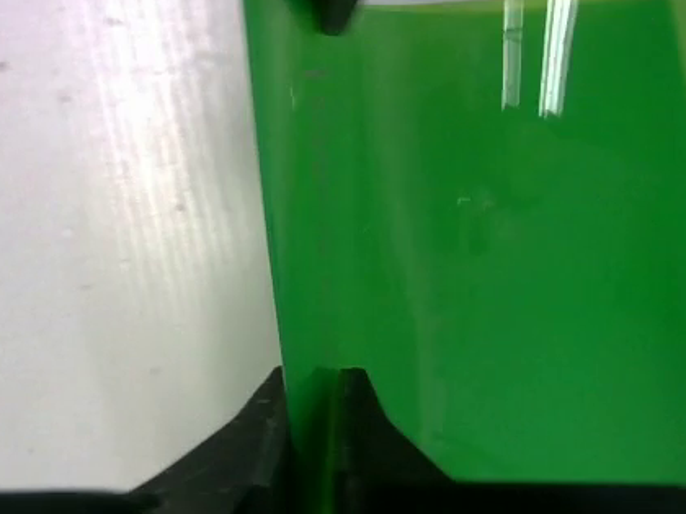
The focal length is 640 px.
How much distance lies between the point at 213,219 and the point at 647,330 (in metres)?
0.163

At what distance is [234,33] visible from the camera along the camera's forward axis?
0.222 meters

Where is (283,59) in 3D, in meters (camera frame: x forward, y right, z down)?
(0.124, -0.011, -0.037)

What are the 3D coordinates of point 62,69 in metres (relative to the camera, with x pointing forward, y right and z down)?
(0.213, -0.092, -0.061)

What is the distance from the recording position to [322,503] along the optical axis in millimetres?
118

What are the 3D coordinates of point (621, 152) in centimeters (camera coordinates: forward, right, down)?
(23.4, 10.1, -3.8)

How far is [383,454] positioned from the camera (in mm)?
91

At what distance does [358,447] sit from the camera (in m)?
0.093

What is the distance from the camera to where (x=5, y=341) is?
0.680 feet

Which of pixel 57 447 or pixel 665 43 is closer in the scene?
pixel 57 447

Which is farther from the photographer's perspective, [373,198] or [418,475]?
[373,198]

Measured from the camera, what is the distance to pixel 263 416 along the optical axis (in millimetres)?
108

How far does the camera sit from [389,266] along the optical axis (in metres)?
0.212

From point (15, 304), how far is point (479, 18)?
0.185 metres

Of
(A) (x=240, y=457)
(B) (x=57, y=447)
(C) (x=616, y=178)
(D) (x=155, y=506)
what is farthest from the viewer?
(C) (x=616, y=178)

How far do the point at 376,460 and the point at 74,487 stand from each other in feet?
0.535

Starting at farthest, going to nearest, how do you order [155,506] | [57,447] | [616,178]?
1. [616,178]
2. [57,447]
3. [155,506]

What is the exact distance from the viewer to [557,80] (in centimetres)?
23.1

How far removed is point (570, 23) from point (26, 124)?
19.0 cm

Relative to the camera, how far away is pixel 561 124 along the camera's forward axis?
9.05 inches

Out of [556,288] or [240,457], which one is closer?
[240,457]
